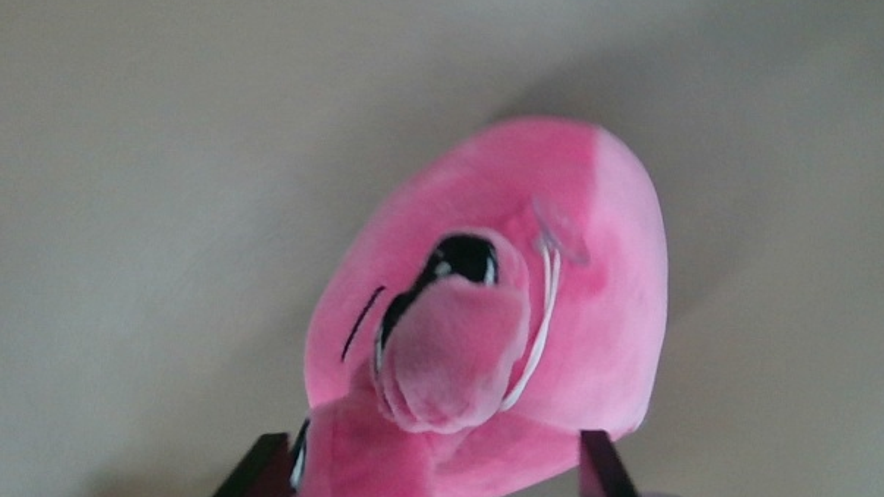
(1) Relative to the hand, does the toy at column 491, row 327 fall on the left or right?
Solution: Right
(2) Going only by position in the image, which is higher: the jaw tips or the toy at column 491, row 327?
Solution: The toy at column 491, row 327
